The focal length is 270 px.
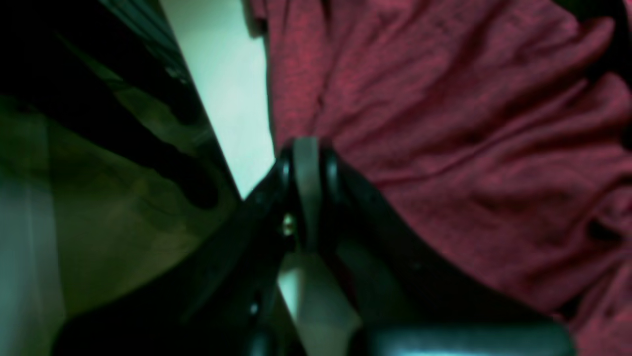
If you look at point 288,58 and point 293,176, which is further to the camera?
point 288,58

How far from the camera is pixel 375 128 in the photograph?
5.38 inches

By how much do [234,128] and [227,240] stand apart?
10.2 cm

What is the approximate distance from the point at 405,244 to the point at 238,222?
4.3 cm

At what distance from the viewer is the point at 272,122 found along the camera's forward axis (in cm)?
14.9

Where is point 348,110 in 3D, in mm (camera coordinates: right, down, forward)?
(16, -35, 140)

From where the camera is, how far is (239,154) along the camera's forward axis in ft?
0.493

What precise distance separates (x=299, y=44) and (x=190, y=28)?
8.4 centimetres

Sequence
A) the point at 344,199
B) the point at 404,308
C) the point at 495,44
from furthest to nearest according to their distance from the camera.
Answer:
the point at 495,44
the point at 344,199
the point at 404,308

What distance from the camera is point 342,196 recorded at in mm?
87

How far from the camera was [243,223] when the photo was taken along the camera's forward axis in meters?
0.072

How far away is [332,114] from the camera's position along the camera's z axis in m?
0.140

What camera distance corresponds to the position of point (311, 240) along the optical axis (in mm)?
100

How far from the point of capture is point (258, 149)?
149mm

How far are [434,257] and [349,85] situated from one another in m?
0.106

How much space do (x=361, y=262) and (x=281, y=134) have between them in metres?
0.084

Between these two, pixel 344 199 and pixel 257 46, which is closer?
pixel 344 199

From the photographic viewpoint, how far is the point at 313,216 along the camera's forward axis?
0.096 m

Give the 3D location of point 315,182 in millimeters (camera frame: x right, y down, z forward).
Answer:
(0, 1, 95)

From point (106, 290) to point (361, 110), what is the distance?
1.117 meters

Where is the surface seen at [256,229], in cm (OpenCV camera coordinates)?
(-1.6, 1.3, 7.1)

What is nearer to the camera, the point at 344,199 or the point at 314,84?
the point at 344,199

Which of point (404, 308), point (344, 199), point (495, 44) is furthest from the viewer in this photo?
point (495, 44)
